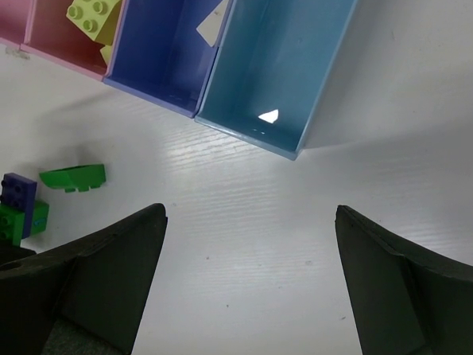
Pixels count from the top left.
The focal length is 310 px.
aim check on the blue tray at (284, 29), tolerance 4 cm yes
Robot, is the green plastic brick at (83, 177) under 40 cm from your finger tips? yes
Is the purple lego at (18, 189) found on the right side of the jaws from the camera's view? no
